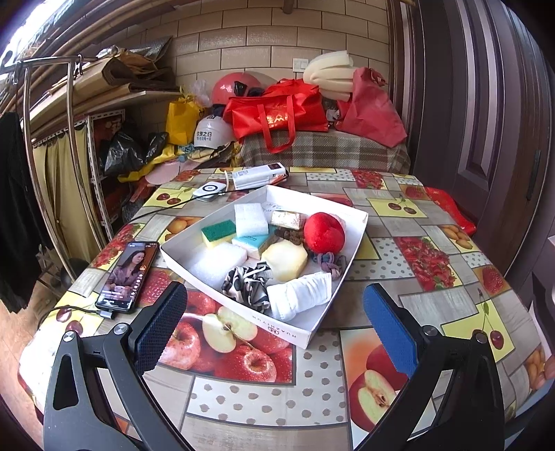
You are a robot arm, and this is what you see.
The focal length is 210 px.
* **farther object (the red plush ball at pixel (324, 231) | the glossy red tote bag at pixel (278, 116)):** glossy red tote bag
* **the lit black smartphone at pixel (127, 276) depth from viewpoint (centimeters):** 27
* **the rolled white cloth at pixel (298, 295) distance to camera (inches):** 9
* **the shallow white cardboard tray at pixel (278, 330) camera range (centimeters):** 21
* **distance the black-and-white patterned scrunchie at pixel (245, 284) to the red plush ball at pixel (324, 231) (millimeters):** 128
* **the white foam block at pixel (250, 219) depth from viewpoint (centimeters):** 35
